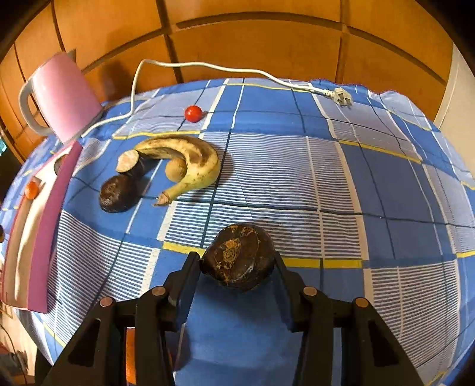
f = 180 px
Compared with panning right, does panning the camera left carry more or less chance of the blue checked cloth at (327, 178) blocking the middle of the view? less
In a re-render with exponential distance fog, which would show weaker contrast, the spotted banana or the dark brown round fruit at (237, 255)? the spotted banana
